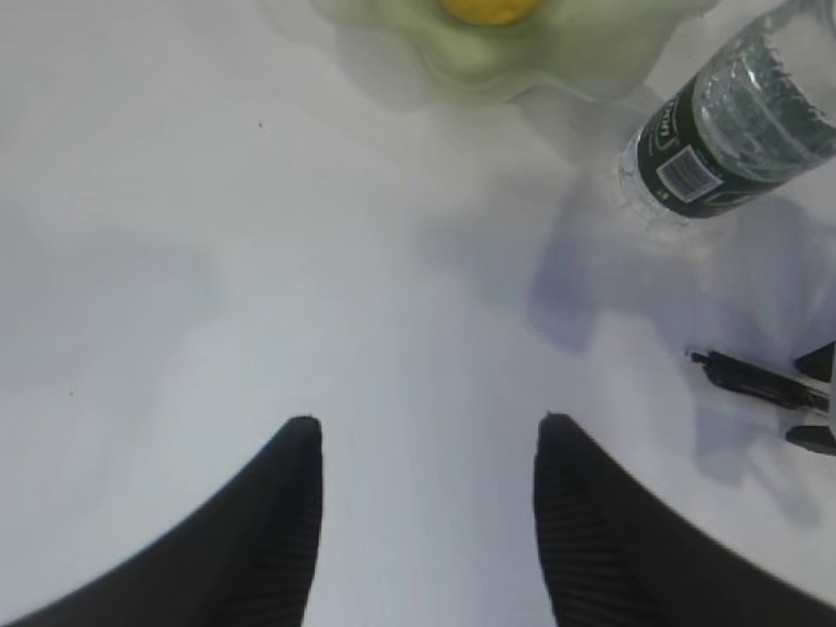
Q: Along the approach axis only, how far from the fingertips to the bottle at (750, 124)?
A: 144 millimetres from the fingertips.
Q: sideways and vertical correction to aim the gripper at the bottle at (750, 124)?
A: 119 millimetres right and 45 millimetres up should do it.
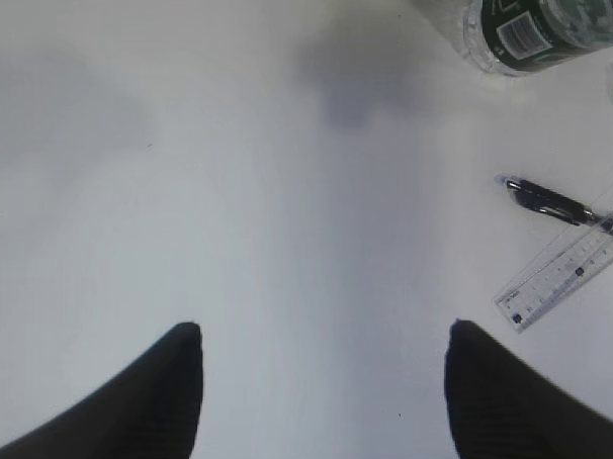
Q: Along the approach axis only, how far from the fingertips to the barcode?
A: 166 millimetres from the fingertips.
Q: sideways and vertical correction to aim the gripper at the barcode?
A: 99 millimetres right and 71 millimetres up should do it.
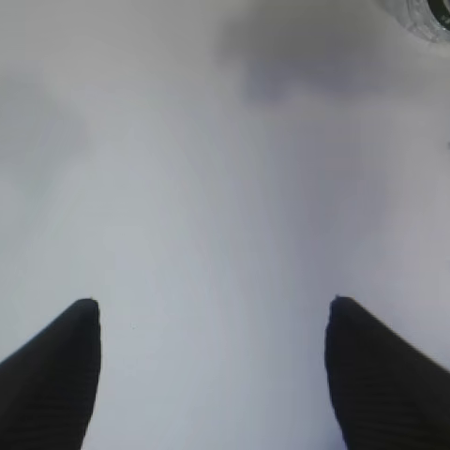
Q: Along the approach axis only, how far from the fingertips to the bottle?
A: 185 millimetres from the fingertips.
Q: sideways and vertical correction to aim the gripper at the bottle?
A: 131 millimetres right and 78 millimetres up should do it.
